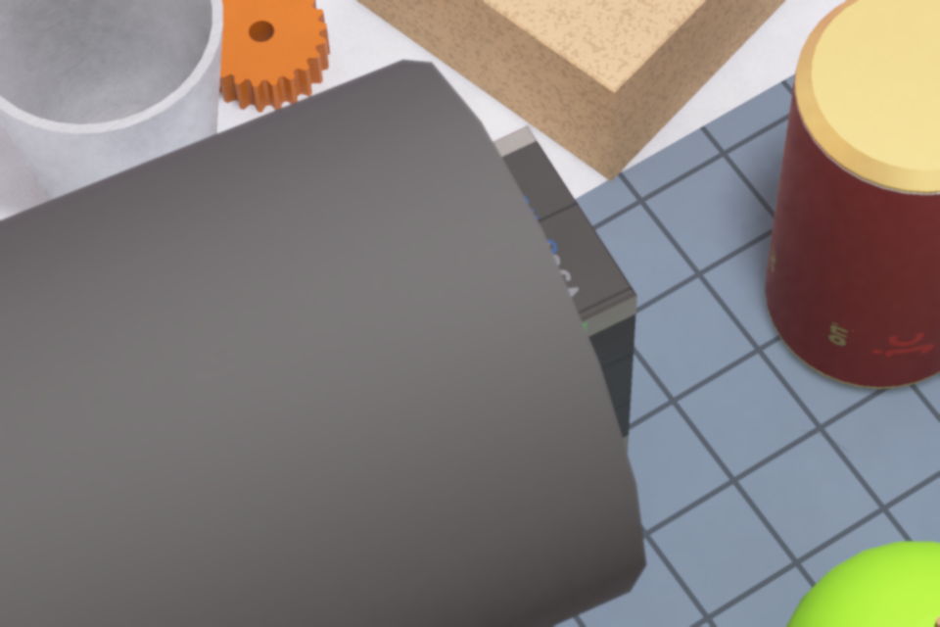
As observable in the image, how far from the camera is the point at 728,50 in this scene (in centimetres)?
86.2

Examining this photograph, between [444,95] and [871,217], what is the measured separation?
327 mm

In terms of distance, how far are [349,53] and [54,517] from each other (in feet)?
1.65

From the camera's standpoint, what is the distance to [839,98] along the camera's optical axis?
715mm

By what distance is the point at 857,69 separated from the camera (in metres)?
0.72

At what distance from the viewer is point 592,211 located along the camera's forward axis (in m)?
0.84

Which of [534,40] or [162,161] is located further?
[534,40]

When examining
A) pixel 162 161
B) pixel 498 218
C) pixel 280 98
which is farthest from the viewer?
pixel 280 98

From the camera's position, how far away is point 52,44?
0.83m

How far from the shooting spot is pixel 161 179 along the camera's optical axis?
0.41 meters

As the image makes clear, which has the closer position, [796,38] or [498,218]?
[498,218]

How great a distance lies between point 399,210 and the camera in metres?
0.40

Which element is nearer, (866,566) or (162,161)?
(162,161)

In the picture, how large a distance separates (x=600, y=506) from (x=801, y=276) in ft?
1.24

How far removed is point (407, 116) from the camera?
413mm

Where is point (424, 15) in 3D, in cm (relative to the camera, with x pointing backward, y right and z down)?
(-85.4, -1.4, -9.4)

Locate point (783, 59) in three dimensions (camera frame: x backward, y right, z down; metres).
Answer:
(-0.868, 0.101, -0.082)

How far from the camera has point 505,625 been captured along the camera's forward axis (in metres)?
0.42

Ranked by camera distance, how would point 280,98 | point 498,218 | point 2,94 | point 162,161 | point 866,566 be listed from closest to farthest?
point 498,218
point 162,161
point 866,566
point 2,94
point 280,98

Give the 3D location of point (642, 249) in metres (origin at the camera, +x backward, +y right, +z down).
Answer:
(-0.835, 0.053, -0.020)

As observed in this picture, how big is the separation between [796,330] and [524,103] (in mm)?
118

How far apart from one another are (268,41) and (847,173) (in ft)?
0.74

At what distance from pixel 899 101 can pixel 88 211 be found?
13.82 inches
